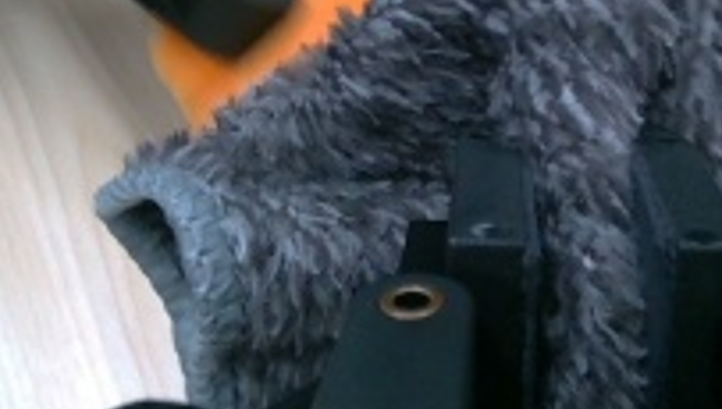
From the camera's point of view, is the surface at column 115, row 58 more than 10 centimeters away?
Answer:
yep
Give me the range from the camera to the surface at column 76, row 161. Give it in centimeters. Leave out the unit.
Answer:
23.9
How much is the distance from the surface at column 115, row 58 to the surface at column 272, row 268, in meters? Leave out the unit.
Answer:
0.191
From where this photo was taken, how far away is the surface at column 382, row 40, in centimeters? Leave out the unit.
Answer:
9.7
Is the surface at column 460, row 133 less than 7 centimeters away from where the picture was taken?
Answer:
nope
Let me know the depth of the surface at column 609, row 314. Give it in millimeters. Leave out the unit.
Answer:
80
